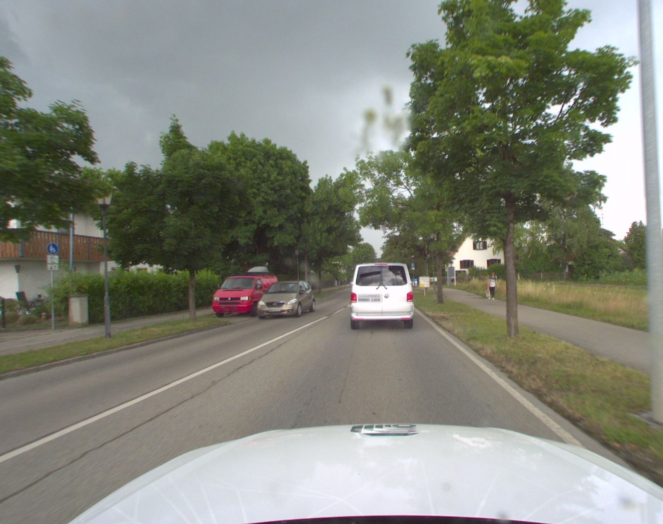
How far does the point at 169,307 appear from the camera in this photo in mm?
21165

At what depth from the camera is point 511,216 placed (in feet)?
28.1

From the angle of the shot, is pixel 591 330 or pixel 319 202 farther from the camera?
pixel 319 202

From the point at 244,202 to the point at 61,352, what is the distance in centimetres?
780

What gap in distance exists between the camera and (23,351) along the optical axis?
1104 centimetres

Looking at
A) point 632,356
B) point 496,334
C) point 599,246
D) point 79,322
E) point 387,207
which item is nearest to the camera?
point 632,356

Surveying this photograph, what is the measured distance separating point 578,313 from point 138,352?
1413cm

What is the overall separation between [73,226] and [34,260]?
38.0 feet

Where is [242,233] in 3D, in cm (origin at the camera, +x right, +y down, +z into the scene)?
(-673, -220, 3223)

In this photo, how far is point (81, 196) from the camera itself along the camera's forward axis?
9.61 m

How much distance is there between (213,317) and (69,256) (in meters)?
7.59

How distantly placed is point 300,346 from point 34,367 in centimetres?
519

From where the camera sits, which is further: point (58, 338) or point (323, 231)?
point (323, 231)

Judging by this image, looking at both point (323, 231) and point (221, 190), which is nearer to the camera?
point (221, 190)

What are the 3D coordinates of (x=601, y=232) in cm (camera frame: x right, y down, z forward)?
(4074, -438, 5597)

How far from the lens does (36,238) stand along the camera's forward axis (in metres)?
9.58

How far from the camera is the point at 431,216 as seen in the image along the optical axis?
56.8 feet

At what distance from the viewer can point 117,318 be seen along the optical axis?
1765cm

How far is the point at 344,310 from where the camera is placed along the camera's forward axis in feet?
63.6

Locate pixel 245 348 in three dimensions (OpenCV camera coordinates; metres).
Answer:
(-1.97, 2.00, 9.66)

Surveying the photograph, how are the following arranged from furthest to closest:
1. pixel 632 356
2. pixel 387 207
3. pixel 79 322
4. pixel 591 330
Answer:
pixel 387 207 → pixel 79 322 → pixel 591 330 → pixel 632 356

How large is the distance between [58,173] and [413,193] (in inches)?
511

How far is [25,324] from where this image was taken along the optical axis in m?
16.8
